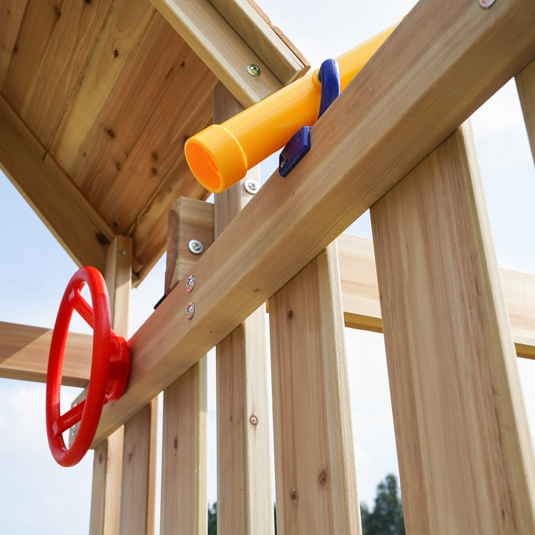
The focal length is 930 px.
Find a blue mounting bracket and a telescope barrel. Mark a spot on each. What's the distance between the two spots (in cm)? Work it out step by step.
Blue mounting bracket: pixel (304, 132), depth ≈ 93.8 cm
Telescope barrel: pixel (267, 123), depth ≈ 96.4 cm
Offset in the image plane ≈ 3.9 cm
Depth offset = 96.4 − 93.8 = 2.6 cm
Straight-line distance = √(offset in the image plane² + depth offset²) = √(3.9² + 2.6²) = 4.7 cm
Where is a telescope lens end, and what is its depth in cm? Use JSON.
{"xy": [215, 158], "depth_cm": 92.9}
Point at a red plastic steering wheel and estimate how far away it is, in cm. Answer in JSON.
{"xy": [100, 366], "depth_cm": 123.2}
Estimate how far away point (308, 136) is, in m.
0.936
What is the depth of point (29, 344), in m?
1.574
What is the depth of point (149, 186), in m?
1.662
